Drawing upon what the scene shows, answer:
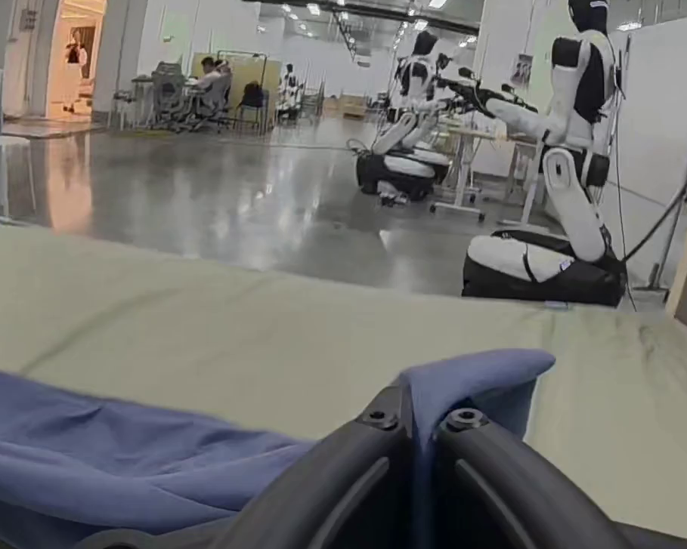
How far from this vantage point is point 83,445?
40.1cm

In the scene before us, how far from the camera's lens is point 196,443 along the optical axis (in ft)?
1.404

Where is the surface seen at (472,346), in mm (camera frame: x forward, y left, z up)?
(711, -217, -127)

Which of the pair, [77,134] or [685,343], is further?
[77,134]

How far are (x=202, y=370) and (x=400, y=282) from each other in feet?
5.558

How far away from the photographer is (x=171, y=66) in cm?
561.3

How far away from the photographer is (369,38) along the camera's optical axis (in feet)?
23.882

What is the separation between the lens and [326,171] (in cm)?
475.4

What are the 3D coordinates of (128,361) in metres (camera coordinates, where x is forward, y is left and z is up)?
(0.556, 0.302, -0.126)

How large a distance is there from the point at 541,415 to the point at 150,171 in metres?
4.090

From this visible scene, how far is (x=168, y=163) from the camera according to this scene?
14.001 ft

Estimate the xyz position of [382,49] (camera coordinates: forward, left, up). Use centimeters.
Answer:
(731.5, -63.0, 421.2)

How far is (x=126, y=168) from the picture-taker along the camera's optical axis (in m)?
3.847

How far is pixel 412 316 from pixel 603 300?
1171 millimetres

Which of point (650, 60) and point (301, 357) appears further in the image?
point (650, 60)

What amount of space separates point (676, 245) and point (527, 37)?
169.00 inches

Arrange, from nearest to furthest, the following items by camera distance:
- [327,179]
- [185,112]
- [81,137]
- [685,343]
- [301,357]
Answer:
[301,357] → [685,343] → [327,179] → [81,137] → [185,112]

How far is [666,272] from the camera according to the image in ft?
7.255

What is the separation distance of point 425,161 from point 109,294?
3805 mm

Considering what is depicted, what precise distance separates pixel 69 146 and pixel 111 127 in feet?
5.827

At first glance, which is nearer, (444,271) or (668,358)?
(668,358)

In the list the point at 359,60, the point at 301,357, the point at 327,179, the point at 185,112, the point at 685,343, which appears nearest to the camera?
the point at 301,357

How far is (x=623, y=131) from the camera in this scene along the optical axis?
2568 millimetres
